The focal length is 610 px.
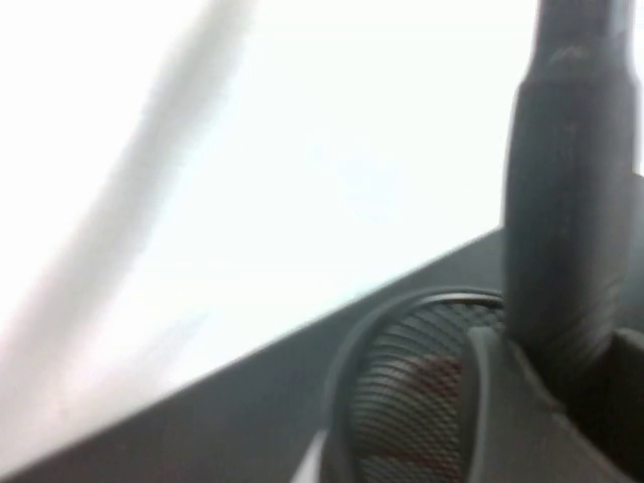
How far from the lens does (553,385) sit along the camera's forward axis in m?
0.104

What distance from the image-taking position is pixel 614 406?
0.107 m

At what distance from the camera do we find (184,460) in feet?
0.632

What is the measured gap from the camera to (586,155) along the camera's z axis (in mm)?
90

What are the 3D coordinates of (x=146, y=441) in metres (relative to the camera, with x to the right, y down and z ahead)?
(-0.054, 0.059, 0.194)

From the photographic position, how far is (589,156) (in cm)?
9.0

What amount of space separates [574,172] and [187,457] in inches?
5.90

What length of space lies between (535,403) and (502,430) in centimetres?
1.1

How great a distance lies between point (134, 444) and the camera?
19.2 centimetres

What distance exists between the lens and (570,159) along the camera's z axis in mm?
91

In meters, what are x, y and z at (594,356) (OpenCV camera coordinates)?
(0.046, 0.017, 0.104)

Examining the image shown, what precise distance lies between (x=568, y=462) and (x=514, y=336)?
39 mm

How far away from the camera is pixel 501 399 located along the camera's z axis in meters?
0.083

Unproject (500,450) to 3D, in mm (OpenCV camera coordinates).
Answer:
(21, 22, 70)

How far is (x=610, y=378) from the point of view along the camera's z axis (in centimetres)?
10.7
